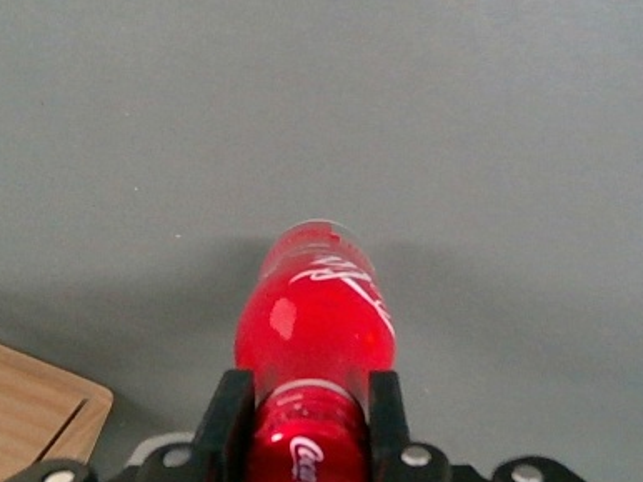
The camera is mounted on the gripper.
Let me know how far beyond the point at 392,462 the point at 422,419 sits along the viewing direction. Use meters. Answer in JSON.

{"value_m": 0.326}

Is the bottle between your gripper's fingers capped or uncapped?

The bottle is capped.

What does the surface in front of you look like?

A plain, smooth grey surface

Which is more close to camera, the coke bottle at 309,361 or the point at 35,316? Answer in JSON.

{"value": "coke bottle at 309,361"}

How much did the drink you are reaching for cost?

I can't tell what it cost from this photo.

